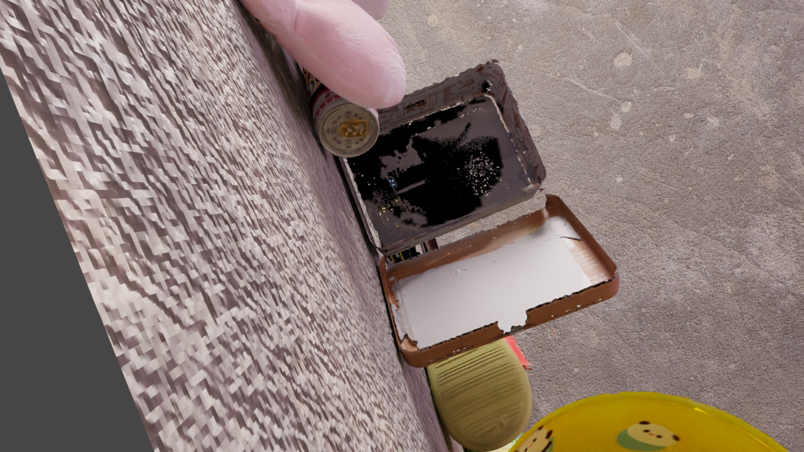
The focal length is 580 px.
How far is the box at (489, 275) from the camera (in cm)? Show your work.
Endpoints: (425, 87), (516, 333)
Actual size ≈ 23.9 cm
Size in the image = √((516 - 425)² + (333 - 87)²) = 262 px
Depth = focal length × actual size / size in the image = 580 × 23.9 / 262 = 52.9 cm
